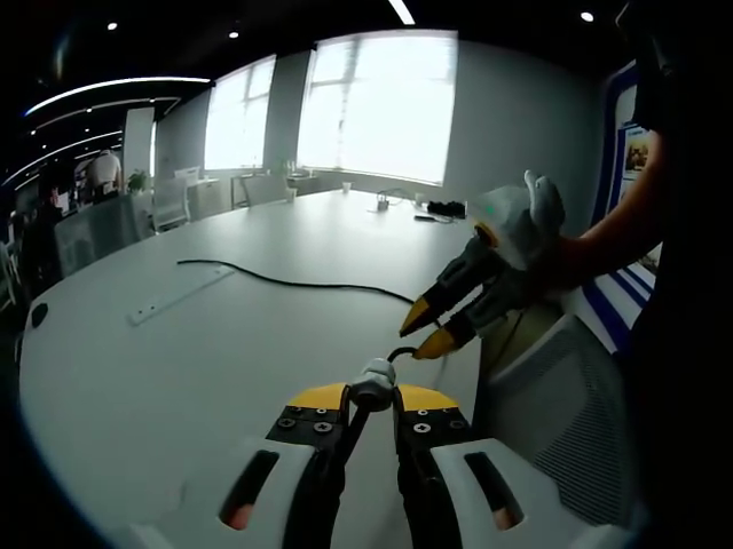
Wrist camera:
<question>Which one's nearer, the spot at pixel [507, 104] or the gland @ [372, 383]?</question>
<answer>The closer one is the gland @ [372, 383].</answer>
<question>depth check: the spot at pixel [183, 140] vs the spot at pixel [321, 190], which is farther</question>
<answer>The spot at pixel [183, 140], by depth.</answer>
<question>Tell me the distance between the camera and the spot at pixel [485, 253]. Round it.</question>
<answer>Estimated at 0.2 m.</answer>
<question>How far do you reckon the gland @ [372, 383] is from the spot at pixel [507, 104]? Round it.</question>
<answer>2.5 m or so.</answer>
